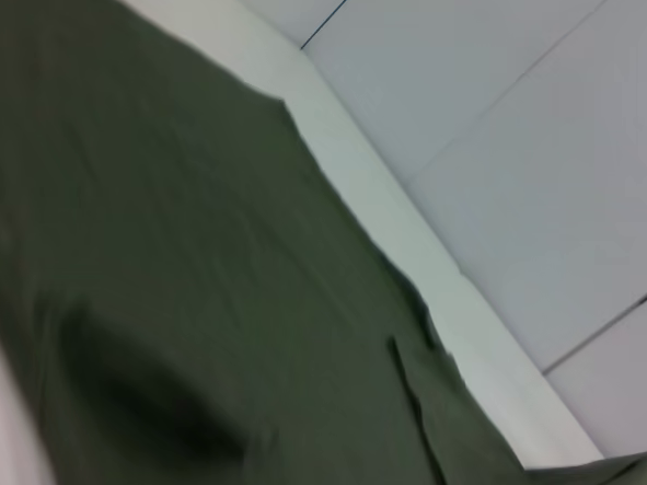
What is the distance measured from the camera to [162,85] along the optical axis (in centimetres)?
59.5

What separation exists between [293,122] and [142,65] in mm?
286

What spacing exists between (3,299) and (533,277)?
835 mm

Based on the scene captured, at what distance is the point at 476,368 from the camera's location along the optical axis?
0.720 metres

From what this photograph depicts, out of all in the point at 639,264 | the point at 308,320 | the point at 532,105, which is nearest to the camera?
the point at 308,320

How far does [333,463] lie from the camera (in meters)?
0.374

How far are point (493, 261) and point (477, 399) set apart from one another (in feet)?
1.341

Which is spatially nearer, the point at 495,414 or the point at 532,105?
the point at 495,414

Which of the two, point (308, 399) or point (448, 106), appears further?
point (448, 106)

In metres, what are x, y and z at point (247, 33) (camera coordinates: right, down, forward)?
(-0.119, -0.330, 1.053)

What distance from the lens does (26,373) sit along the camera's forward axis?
0.840 feet

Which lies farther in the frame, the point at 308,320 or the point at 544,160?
the point at 544,160

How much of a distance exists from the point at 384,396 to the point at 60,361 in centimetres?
26.9

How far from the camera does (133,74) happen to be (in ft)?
1.838

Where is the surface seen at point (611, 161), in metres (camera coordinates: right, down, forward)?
(0.403, -0.114, 0.955)

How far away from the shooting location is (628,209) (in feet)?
3.044

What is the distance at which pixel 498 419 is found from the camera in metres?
0.655

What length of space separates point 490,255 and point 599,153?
0.686ft

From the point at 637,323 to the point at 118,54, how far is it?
2.360 feet

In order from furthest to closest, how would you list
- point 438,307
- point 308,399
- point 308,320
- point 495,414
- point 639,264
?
point 639,264 > point 438,307 > point 495,414 > point 308,320 > point 308,399

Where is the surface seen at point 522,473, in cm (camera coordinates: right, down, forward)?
(17.1, 19.9, 58.2)

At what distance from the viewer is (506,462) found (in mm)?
574

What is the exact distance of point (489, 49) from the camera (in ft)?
3.626
